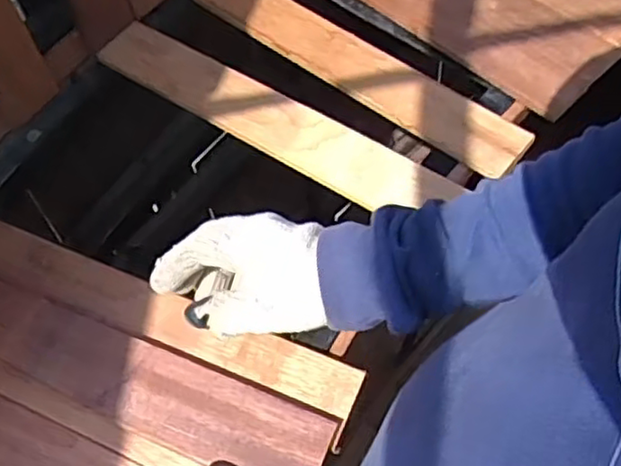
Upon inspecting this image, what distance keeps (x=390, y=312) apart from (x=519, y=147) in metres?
0.275

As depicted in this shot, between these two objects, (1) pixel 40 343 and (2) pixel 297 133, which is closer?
(1) pixel 40 343

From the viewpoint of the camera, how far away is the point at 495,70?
701 mm

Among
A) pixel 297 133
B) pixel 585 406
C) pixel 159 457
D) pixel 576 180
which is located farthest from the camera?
pixel 297 133

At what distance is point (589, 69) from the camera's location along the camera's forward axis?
71.6 centimetres

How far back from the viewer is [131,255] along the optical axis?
882 mm

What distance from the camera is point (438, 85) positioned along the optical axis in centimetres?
69.0

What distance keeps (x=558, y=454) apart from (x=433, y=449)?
0.331ft

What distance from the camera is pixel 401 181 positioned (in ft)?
2.063

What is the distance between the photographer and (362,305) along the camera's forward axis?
466 millimetres

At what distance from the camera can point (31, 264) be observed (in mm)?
574

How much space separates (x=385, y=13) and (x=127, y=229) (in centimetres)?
42.4

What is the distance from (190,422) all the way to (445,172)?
0.329 meters

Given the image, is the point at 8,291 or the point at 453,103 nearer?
the point at 8,291

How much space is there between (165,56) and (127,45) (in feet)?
0.161

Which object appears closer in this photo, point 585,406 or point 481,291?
point 585,406

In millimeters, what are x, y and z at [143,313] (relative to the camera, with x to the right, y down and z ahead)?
(-136, 65, 546)

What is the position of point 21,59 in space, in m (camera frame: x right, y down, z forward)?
(-0.275, -0.165, 0.632)

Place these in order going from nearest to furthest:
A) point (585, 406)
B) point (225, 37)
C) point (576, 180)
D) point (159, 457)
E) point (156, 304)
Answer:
1. point (585, 406)
2. point (576, 180)
3. point (159, 457)
4. point (156, 304)
5. point (225, 37)

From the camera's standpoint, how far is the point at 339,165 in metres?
0.636

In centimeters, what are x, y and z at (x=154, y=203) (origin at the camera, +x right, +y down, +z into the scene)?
(-21.3, -4.0, 91.4)

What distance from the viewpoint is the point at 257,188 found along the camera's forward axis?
980 millimetres

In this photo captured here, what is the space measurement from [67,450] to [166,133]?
494 mm
